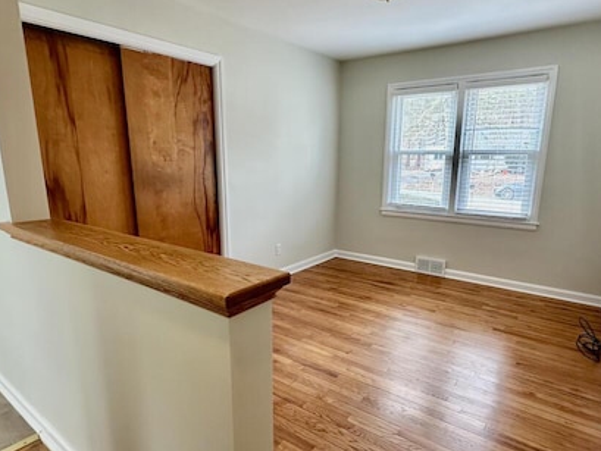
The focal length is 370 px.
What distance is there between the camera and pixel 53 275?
1.39 metres

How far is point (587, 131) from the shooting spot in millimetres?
3104

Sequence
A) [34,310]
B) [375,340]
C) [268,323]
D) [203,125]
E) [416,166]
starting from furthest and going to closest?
[416,166]
[203,125]
[375,340]
[34,310]
[268,323]

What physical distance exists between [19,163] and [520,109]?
3.75 metres

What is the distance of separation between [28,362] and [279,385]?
1236 mm

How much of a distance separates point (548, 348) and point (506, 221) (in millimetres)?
1424

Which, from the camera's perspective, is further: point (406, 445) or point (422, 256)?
point (422, 256)

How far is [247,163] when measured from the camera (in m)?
3.53

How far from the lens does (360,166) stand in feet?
14.7

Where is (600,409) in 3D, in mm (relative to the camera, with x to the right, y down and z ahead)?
(1597, 979, 1871)

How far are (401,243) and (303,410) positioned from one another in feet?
9.01

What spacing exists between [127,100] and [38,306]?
1.65 m

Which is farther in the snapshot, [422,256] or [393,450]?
[422,256]

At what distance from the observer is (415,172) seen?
4086 millimetres

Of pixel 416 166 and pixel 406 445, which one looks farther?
pixel 416 166

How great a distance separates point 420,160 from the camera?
4.02 meters

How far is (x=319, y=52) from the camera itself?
409 centimetres

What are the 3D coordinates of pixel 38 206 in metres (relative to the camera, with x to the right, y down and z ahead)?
(-1.16, -0.08, 1.72)

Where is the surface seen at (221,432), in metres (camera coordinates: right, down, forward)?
(-0.18, 0.49, 0.87)

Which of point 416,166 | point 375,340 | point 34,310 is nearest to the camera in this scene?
point 34,310

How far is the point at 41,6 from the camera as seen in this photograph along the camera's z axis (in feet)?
7.18

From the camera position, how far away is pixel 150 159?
285 centimetres

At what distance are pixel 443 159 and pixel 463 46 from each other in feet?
3.52
